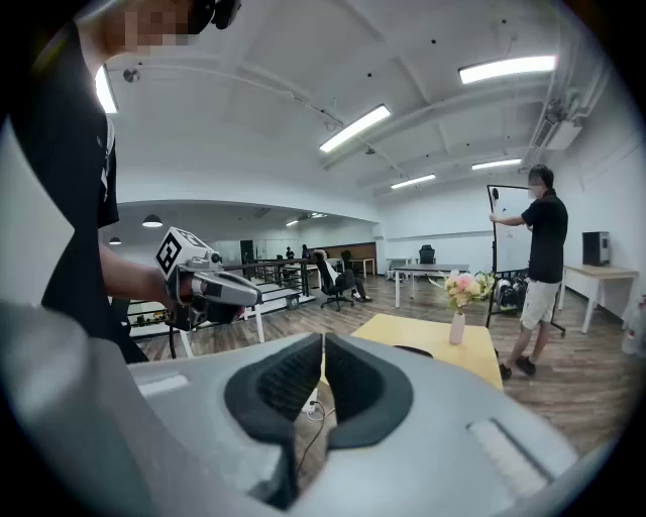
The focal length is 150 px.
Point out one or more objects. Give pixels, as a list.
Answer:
- person (535, 272)

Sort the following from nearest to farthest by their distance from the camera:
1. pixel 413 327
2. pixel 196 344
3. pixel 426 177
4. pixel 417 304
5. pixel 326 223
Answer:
pixel 413 327 < pixel 196 344 < pixel 417 304 < pixel 426 177 < pixel 326 223

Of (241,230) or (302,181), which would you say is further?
(241,230)

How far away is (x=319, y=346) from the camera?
0.327 ft

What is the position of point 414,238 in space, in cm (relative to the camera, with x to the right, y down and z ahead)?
(332.7, -72.4, 511.5)

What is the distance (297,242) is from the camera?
5653 millimetres

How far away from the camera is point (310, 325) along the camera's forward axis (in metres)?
2.389

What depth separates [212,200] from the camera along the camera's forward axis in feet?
7.262

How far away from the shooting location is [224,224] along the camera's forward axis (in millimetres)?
4303

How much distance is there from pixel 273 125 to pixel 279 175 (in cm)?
105.0

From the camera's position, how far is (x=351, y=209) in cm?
472.2

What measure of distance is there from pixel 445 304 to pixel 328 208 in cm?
360.7

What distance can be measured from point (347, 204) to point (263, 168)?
2688 millimetres

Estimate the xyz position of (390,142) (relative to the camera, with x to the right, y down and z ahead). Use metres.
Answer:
(1.570, -2.756, 2.944)

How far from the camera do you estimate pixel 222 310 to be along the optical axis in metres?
0.219

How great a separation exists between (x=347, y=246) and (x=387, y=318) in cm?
574.8

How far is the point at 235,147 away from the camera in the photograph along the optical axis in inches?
92.74

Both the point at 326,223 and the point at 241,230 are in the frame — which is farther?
the point at 326,223
